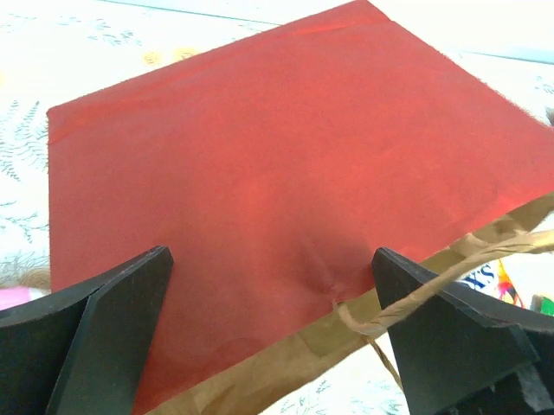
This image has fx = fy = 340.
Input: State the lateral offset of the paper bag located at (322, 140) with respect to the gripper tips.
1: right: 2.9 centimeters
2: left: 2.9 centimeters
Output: 1
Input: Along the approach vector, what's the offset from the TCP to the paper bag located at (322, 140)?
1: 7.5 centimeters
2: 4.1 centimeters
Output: 1
